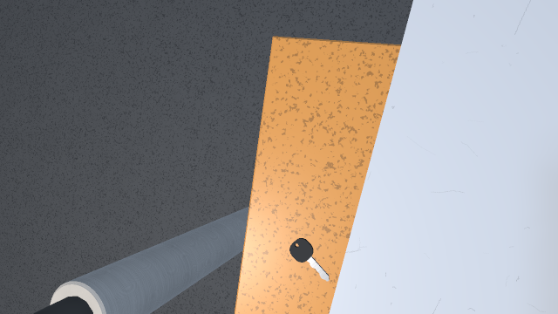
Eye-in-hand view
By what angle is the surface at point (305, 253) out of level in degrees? approx. 0°
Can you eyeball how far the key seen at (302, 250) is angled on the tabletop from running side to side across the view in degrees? approx. 45°
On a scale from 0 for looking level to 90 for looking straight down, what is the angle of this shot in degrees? approx. 72°
